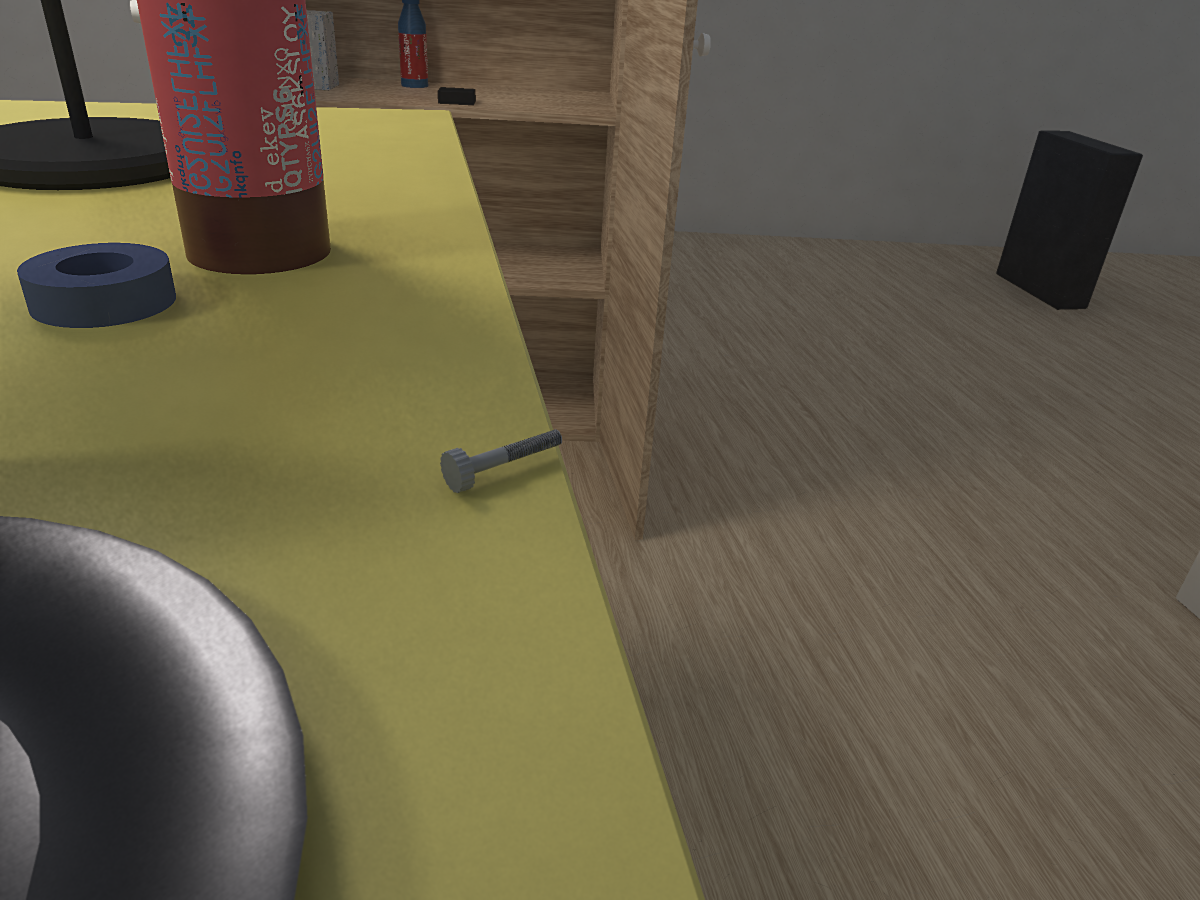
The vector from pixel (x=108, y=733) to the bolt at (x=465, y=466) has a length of 0.127 metres.
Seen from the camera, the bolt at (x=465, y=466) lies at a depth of 0.284 metres.
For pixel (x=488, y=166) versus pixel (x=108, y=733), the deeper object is pixel (x=488, y=166).
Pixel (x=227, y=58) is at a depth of 0.403 metres.
